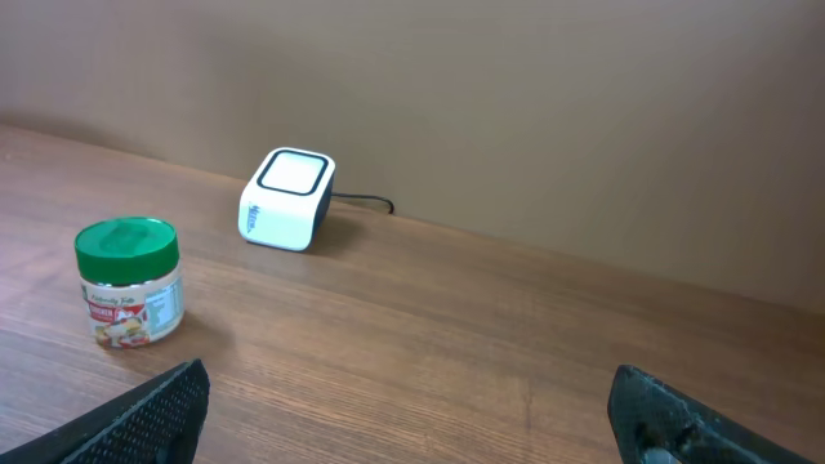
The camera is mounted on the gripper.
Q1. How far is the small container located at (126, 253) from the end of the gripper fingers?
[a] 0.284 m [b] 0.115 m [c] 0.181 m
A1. a

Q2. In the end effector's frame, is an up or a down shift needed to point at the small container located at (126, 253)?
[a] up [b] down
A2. b

